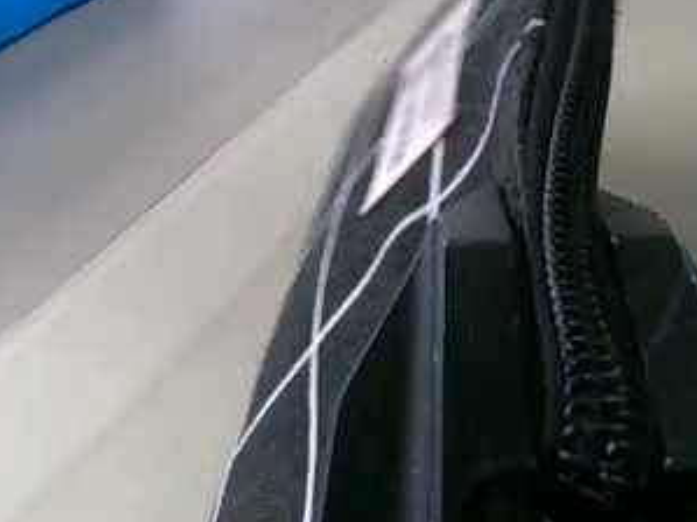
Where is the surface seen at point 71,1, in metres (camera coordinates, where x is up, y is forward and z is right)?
(0.142, 0.514, -0.151)

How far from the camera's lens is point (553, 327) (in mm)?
66

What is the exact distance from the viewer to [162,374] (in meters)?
0.226

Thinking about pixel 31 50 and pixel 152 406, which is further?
pixel 31 50

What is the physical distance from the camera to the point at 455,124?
11.4cm

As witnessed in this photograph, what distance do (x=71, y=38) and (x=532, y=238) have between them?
0.450 meters

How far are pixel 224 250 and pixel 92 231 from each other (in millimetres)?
50

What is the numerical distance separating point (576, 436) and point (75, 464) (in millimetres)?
166

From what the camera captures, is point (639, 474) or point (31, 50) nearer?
point (639, 474)

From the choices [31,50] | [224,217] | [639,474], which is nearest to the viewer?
[639,474]

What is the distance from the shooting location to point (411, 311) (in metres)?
0.070

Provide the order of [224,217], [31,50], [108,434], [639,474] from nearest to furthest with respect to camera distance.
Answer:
[639,474] → [108,434] → [224,217] → [31,50]

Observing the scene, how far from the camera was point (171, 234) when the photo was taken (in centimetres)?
27.6

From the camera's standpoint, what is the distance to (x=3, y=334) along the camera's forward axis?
25.2 centimetres

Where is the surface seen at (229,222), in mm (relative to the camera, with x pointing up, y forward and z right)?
(11, 273, -34)

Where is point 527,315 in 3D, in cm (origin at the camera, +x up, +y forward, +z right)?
(-0.4, 6.8, 1.3)

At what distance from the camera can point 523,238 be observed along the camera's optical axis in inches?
2.89

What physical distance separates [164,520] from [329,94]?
183mm

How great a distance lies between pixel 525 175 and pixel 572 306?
16 mm

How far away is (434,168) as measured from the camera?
0.113 m

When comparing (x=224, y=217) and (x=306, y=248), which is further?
(x=224, y=217)

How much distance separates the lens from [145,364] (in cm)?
23.0
